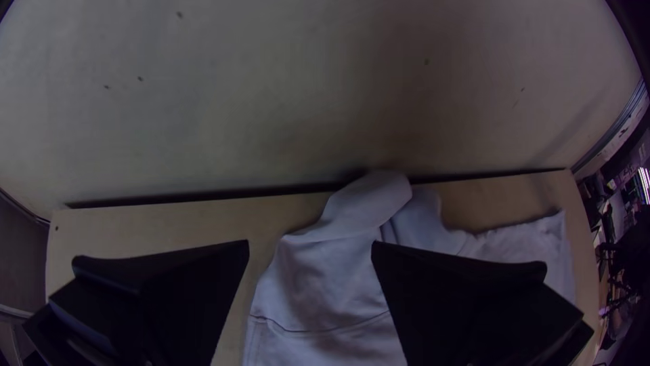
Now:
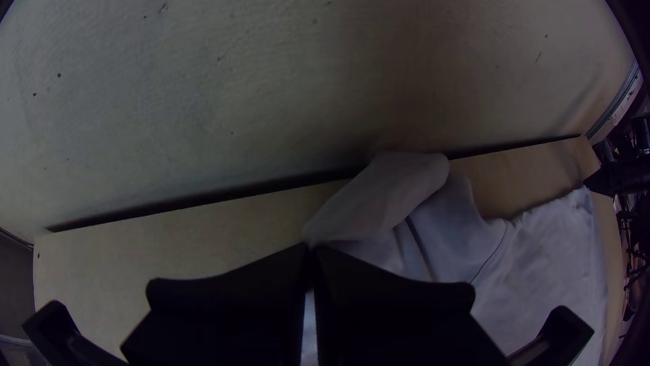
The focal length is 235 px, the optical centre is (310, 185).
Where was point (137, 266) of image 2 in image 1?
[169, 242]
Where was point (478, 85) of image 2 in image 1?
[456, 126]
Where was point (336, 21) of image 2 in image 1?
[356, 81]
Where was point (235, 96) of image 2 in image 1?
[278, 121]
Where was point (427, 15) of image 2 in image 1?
[419, 79]
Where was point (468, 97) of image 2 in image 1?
[447, 135]
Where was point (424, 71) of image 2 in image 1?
[412, 116]
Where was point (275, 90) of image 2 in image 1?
[306, 121]
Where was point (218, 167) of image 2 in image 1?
[249, 169]
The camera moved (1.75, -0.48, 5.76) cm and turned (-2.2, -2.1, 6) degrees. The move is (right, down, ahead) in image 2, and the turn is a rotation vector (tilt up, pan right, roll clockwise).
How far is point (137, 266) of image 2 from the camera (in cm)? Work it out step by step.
In image 1: (169, 242)
Lens distortion: too large to triangulate
Depth by eye ≈ 14.6 cm
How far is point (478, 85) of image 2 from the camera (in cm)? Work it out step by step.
In image 1: (456, 126)
Lens distortion: too large to triangulate
Depth by eye ≈ 13.9 cm
